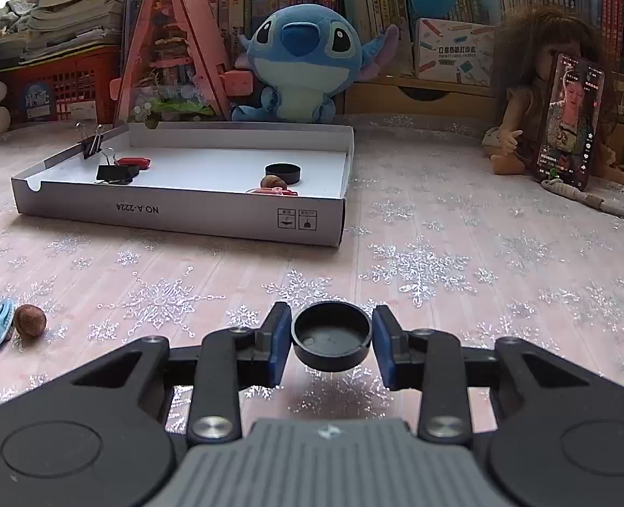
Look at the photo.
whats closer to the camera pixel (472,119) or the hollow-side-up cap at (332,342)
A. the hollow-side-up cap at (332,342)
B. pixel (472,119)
A

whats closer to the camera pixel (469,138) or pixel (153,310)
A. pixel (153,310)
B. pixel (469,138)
A

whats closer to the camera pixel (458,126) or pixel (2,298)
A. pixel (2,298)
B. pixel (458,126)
A

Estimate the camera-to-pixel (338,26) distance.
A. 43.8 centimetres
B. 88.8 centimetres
A

